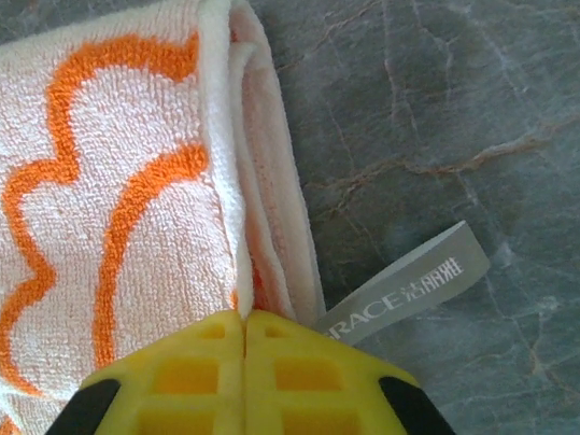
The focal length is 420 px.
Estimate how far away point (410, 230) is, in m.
0.10
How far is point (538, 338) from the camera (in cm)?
9.7
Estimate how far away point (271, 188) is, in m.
0.10
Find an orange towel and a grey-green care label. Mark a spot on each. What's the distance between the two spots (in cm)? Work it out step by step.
Orange towel: pixel (99, 195), depth: about 10.7 cm
Grey-green care label: pixel (451, 262), depth: about 9.5 cm
Offset across the image: about 8.5 cm
Depth offset = 10.7 - 9.5 = 1.2 cm
Straight-line distance = sqrt(offset across the image^2 + depth offset^2) = sqrt(8.5^2 + 1.2^2) = 8.6 cm
